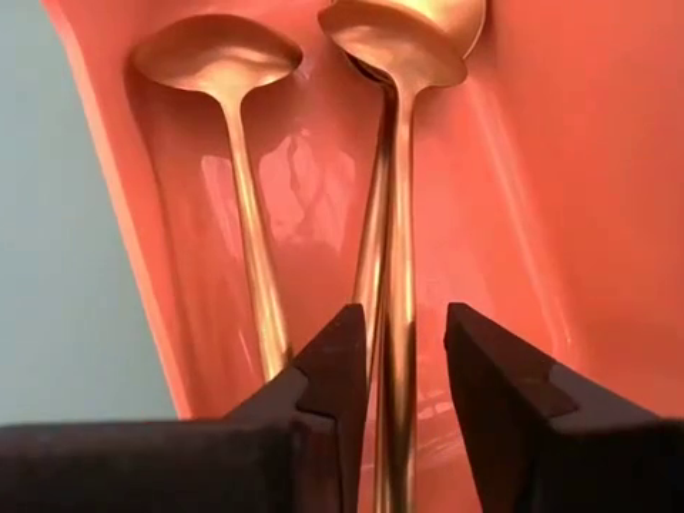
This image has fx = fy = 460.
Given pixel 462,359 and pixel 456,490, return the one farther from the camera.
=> Pixel 456,490.
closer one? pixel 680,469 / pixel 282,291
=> Pixel 680,469.
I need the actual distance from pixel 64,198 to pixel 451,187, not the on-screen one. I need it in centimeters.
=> 13.3cm.
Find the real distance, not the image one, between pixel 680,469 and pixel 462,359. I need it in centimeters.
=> 5.1cm.
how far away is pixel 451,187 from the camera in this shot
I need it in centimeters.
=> 16.5cm.
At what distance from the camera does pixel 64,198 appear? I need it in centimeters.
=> 15.7cm.
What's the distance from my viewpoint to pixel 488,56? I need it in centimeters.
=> 16.5cm.
